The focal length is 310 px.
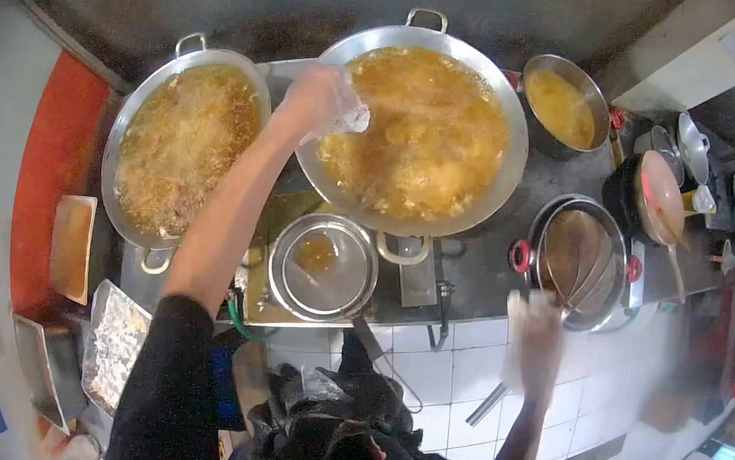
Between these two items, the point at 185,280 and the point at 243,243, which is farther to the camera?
the point at 243,243

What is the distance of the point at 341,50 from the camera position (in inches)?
22.58

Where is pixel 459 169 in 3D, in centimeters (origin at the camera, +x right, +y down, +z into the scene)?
(18.3, -12.3, 58.4)

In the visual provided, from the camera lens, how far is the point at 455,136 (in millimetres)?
591

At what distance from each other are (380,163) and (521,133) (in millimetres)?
313

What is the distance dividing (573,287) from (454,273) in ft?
1.043

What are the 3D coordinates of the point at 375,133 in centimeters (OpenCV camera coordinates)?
(1.4, -19.1, 58.6)

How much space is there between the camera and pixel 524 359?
0.370m

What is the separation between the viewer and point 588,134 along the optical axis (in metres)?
0.798

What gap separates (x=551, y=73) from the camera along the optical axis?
0.789 metres

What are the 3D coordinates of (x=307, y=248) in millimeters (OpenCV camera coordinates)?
(-150, 46, 756)

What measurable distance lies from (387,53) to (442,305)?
0.626 metres

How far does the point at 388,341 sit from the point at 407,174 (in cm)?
102.0

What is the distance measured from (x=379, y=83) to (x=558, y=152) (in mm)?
615

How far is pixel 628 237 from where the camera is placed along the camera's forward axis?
2.438ft

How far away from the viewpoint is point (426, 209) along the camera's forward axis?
57.5cm

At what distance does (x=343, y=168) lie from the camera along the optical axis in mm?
580

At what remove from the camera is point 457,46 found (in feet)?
1.981

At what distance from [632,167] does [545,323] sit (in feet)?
2.981
